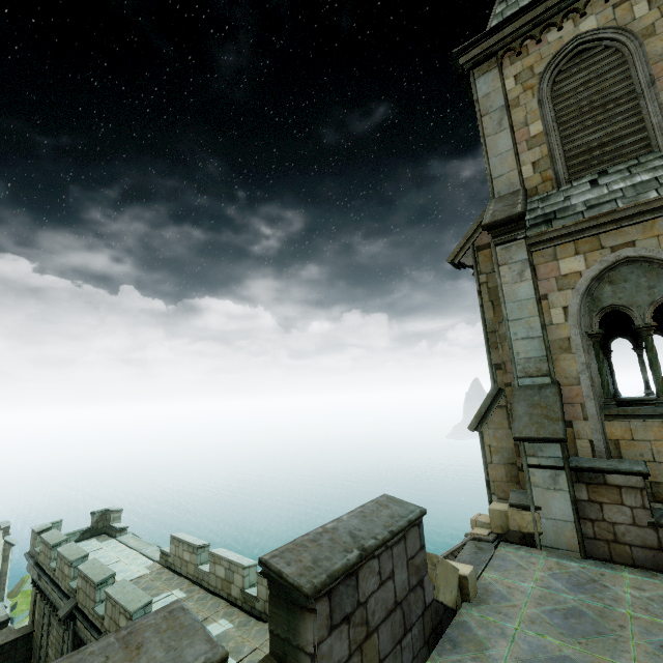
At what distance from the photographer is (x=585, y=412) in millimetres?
6820

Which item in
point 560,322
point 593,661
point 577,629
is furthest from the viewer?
point 560,322

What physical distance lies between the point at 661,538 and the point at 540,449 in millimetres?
2071

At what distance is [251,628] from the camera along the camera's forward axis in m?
10.7

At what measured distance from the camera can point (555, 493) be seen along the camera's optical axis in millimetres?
6562

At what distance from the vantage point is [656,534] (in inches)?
223

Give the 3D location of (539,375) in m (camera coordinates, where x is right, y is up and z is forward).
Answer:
(4.62, -0.98, 7.37)

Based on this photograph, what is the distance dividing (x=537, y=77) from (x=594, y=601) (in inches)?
459

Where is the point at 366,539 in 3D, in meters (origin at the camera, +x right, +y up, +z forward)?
(0.38, -2.30, 3.67)

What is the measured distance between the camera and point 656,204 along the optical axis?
20.9 ft

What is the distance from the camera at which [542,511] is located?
666cm

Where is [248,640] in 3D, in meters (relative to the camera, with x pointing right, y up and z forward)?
(-2.56, -9.50, 10.18)

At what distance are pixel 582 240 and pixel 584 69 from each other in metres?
4.81

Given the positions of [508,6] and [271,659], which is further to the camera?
[508,6]

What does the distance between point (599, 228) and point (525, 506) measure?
598 centimetres

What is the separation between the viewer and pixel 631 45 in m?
7.68

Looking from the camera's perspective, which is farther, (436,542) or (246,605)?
(436,542)

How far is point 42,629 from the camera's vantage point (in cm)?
1555

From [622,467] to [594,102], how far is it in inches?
331

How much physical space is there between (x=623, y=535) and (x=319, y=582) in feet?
20.6

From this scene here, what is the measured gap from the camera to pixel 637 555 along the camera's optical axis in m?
5.77

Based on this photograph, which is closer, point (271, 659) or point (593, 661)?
point (271, 659)

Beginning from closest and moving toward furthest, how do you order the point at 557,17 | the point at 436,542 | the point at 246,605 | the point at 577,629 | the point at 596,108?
the point at 577,629
the point at 596,108
the point at 557,17
the point at 246,605
the point at 436,542
